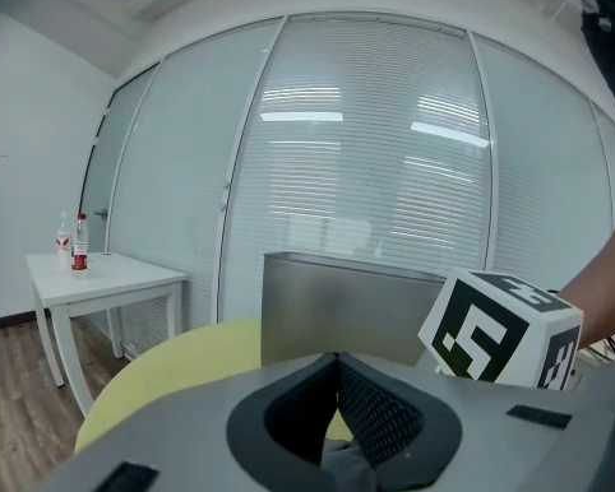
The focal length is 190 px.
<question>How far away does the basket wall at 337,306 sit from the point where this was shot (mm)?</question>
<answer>250 mm</answer>
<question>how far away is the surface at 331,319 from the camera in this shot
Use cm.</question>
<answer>25.2 cm</answer>
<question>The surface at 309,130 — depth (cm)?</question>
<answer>76.3 cm</answer>
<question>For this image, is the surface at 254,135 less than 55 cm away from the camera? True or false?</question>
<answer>false</answer>
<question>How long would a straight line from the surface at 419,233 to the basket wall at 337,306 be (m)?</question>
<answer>0.557 m</answer>
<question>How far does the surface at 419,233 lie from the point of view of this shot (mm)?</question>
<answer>643 mm</answer>
